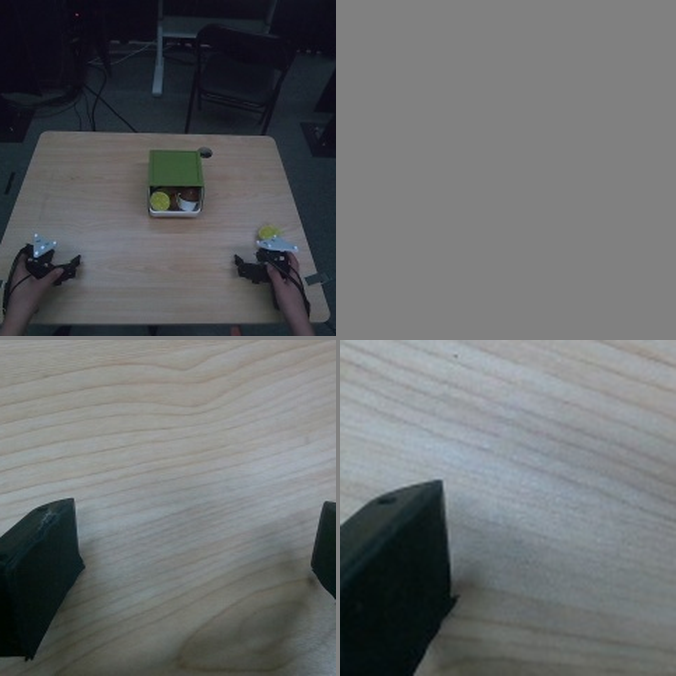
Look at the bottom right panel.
Along the viewing direction, how far away is the surface at [355, 544] (m)? Roughly is fine. Leave out the unit.
Answer: 0.07
am i right that the surface at [505, 564] is further from camera than the surface at [422, 542]
(yes/no)
Answer: yes
What distance is there between the surface at [341, 490] and the surface at [463, 392] (m)? Roughly is fine. Leave out the unit.
Answer: 0.03
Say how far the surface at [422, 542] is from the surface at [505, 564]. (in m) Roughly is fine. Leave out the unit.
Answer: 0.03
Is the separation between the surface at [618, 424] and the camera under 0.2 m? (yes/no)
Answer: yes
